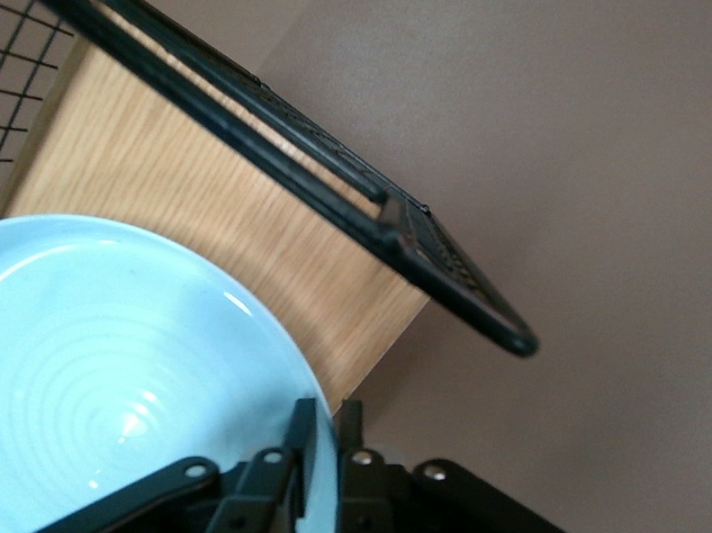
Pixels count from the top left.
how far away is the pale blue plate at 131,359 from the camera in this shot
Round it.
Answer:
17 centimeters
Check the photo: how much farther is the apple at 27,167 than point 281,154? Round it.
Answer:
I can't answer that: there isn't an apple in the photo.
